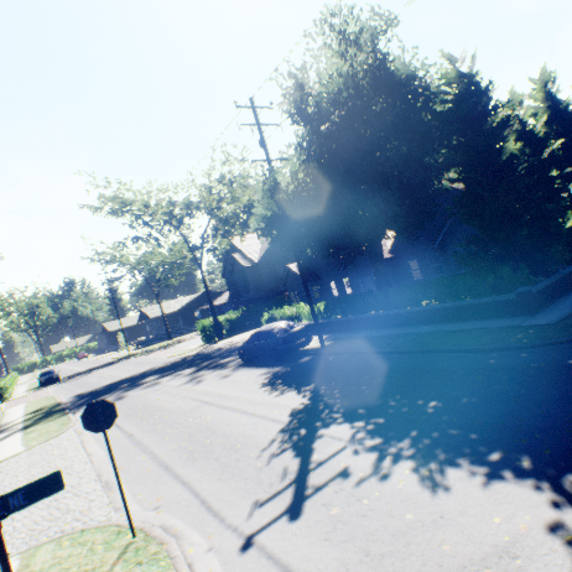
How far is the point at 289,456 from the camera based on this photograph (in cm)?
831

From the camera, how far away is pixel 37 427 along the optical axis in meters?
20.9

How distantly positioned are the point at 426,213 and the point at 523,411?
1282 cm

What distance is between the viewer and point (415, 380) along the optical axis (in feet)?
33.9

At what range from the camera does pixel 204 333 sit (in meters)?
40.2

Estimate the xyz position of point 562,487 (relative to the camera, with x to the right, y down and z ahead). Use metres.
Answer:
(3.44, 2.50, 4.71)

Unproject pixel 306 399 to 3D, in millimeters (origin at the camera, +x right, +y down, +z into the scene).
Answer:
(648, 3305, 11749)

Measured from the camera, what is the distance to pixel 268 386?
580 inches

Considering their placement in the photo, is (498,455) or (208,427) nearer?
(498,455)

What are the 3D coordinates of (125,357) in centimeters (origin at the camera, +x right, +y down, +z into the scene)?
(-2131, 950, 5625)

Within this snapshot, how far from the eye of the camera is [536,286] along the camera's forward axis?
13405mm

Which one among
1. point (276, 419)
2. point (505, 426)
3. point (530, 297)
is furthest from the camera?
point (530, 297)

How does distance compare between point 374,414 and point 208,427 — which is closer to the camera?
point 374,414

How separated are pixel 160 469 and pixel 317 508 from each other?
17.1 feet

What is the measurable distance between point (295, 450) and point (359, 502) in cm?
276

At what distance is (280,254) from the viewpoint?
1953 inches

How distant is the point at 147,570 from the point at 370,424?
184 inches

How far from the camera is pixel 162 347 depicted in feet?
182

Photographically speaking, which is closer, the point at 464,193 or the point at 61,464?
the point at 61,464

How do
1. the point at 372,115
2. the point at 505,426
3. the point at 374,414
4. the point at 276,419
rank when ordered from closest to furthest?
1. the point at 505,426
2. the point at 374,414
3. the point at 276,419
4. the point at 372,115

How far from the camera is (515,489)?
4.97 metres

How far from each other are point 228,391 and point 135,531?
903 centimetres

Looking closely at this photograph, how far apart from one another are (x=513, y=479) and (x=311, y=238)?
15776 mm
